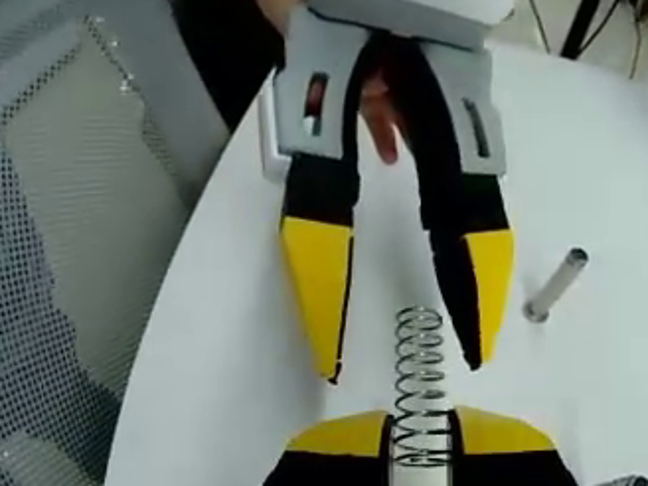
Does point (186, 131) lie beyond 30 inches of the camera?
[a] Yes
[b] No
[b]
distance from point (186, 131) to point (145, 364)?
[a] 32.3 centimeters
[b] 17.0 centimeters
[b]
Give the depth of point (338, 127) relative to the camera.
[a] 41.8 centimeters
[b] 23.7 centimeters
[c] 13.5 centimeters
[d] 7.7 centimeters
[c]
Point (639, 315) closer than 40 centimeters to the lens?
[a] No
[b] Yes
[b]
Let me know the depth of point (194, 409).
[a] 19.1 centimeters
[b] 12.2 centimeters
[a]
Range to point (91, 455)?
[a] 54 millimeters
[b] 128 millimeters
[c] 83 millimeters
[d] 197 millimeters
[d]
